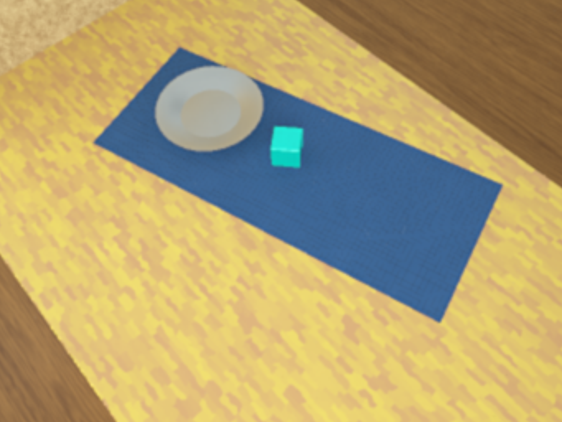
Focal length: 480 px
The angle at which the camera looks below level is 61 deg.
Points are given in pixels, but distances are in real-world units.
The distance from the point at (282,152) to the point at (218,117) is 162 mm.
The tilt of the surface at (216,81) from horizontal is 22 deg.
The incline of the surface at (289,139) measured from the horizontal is 0 deg.
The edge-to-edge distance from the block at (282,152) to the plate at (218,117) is 39 mm.
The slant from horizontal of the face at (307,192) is 0 deg.
